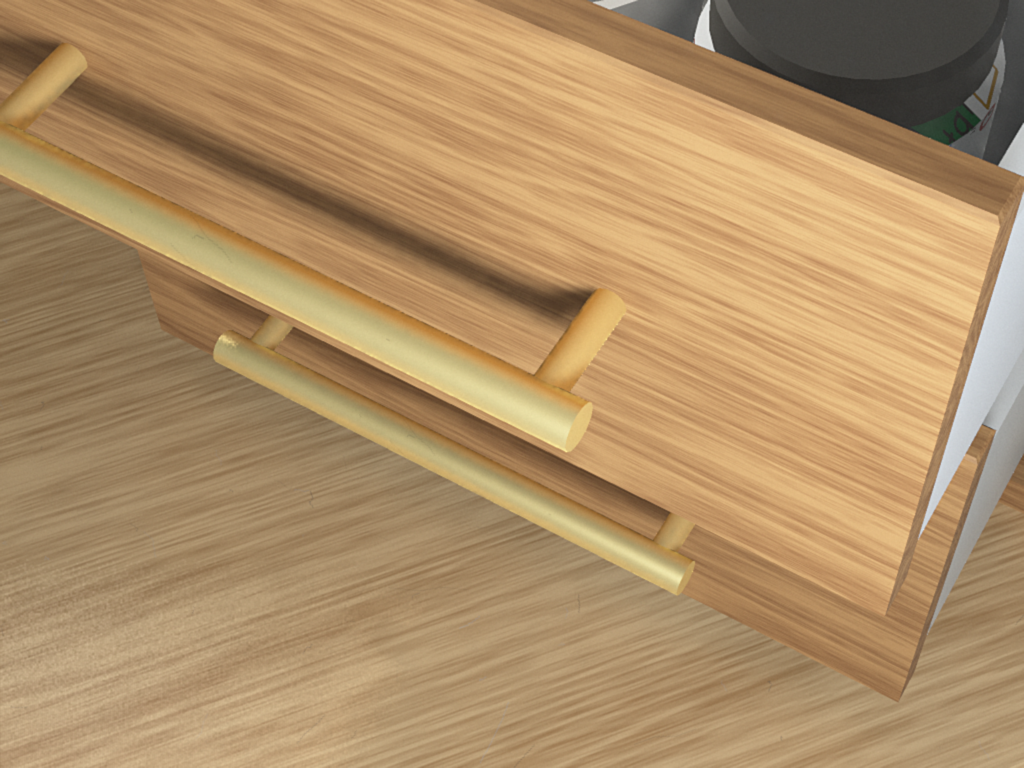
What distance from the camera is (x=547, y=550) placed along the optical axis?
64.2 cm

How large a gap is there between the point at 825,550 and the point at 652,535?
0.577 feet

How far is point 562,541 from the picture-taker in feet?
2.11

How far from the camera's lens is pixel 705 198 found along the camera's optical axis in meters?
0.35

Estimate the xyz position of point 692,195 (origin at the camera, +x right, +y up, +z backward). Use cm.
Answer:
(3.3, 3.5, -35.0)

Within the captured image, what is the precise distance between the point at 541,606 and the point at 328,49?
11.49 inches

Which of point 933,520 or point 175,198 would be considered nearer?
point 175,198

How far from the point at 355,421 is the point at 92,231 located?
21.0 centimetres

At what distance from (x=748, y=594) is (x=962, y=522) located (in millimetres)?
97

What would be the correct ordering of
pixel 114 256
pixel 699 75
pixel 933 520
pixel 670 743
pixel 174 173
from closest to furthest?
1. pixel 699 75
2. pixel 174 173
3. pixel 933 520
4. pixel 670 743
5. pixel 114 256

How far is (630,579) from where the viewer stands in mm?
635

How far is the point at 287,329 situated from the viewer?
1.928 ft

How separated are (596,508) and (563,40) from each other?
28.1 cm

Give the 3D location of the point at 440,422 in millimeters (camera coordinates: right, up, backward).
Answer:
(-23, -12, -614)

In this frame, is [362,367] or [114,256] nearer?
[362,367]

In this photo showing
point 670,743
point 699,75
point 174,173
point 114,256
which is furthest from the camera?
point 114,256

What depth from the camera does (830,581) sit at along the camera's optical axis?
16.85 inches

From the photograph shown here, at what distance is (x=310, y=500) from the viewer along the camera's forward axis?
2.150 feet

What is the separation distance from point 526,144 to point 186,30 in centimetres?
8.5

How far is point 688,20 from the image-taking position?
43.0 cm

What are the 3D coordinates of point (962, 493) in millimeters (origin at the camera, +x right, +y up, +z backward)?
(116, -28, -486)

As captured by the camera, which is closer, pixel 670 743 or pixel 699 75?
pixel 699 75

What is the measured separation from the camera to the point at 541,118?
1.174 ft
